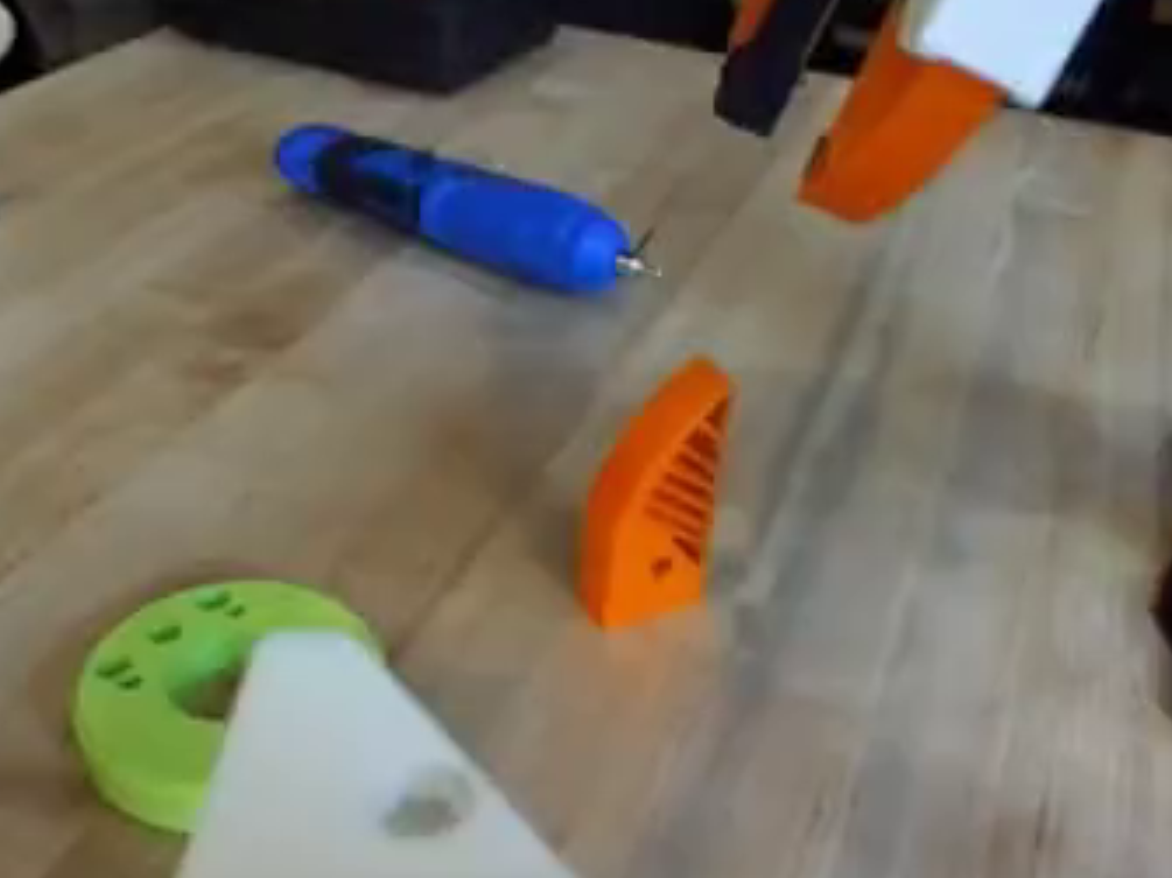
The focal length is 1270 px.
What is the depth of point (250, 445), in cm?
50.1
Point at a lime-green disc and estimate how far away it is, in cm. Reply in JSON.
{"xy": [173, 655], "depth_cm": 37.7}
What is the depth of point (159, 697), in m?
0.361
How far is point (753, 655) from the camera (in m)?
0.422
